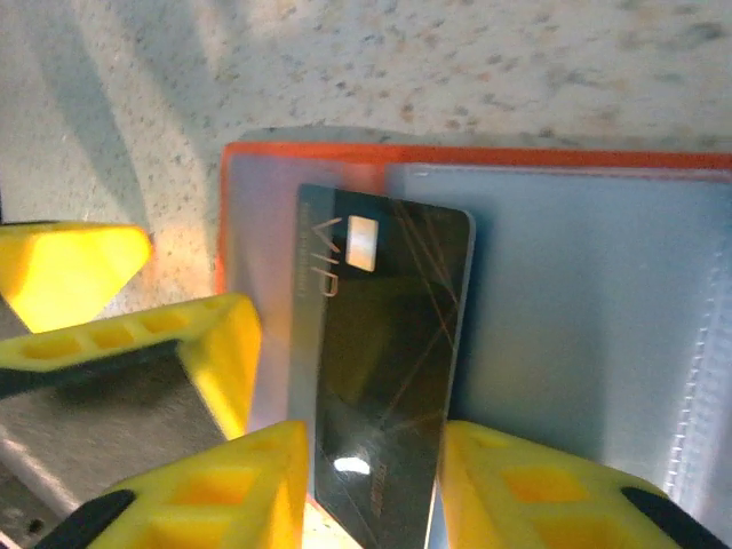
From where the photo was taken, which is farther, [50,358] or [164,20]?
[164,20]

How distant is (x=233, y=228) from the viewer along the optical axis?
0.503ft

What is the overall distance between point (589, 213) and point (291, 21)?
9.8 cm

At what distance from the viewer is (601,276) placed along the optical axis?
0.07 metres

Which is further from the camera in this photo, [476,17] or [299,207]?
[299,207]

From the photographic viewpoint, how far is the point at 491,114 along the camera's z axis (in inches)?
3.47

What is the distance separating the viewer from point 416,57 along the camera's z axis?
0.10 metres

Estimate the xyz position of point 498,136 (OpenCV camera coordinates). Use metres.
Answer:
(0.026, -0.028, 0.088)

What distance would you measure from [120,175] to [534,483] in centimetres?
22.7

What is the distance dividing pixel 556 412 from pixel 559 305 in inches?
0.78

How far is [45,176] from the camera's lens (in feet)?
1.04

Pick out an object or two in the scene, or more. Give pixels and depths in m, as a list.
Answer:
- black card (378, 343): 0.106 m

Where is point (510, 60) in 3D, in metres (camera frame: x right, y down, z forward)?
(0.027, -0.042, 0.084)

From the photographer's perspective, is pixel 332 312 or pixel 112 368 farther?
pixel 332 312

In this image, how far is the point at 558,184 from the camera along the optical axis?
0.253 ft

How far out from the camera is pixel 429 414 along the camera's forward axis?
0.319 feet

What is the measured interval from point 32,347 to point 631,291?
11.4 cm

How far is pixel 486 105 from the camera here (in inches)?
3.48
